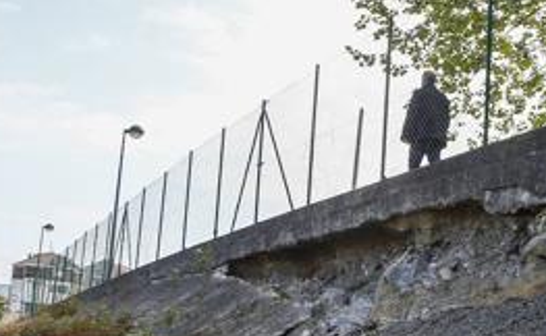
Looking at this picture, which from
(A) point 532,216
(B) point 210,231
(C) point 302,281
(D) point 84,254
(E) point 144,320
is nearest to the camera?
(A) point 532,216

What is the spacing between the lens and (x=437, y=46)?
1185cm

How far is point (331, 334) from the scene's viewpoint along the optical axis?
17.1ft

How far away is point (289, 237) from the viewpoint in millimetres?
6755

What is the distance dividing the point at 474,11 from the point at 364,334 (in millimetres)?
7881

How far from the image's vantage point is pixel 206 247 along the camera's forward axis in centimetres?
935

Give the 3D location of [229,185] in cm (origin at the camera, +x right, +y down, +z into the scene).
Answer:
(-58, 25, 1176)

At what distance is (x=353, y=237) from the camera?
19.2ft

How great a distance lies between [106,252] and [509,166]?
714 inches

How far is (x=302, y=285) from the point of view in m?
6.51

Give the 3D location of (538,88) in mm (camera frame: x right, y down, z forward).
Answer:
(4141, -1255, 12716)

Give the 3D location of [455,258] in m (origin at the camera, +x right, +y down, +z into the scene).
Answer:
(1.02, 0.51, 4.59)

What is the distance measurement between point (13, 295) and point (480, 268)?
132 feet

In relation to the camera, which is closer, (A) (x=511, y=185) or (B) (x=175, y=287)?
(A) (x=511, y=185)

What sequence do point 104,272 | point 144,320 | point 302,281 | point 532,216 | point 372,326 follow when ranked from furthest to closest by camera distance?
point 104,272 → point 144,320 → point 302,281 → point 372,326 → point 532,216

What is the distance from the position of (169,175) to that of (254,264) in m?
8.65

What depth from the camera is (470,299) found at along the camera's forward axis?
4240 mm

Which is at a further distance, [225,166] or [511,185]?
[225,166]

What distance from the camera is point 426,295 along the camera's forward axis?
4.65 m

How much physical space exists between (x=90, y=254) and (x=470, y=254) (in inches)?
829

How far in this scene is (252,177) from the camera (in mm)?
10719

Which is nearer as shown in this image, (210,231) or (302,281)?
(302,281)

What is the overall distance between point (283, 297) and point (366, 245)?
1.16 metres
